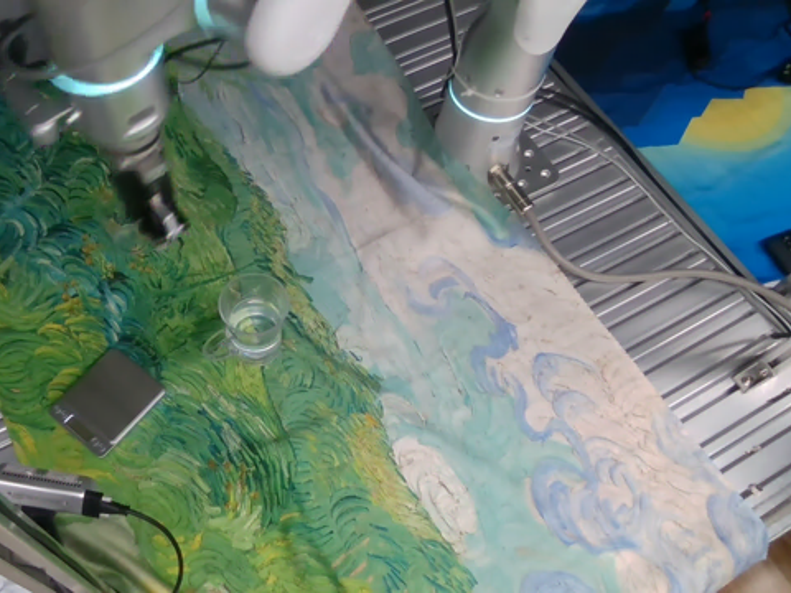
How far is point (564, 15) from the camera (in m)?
0.925
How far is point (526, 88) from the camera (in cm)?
103.1
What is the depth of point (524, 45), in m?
0.952
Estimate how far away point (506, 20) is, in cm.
93.3
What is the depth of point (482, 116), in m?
1.077
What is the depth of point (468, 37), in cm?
101.5
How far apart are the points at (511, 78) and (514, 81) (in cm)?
0.9
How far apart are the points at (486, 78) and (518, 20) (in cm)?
11.1
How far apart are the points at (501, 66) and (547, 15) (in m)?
0.101
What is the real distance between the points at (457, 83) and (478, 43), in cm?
8.4
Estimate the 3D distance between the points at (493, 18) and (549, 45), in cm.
8.4
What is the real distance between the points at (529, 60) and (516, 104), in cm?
8.6
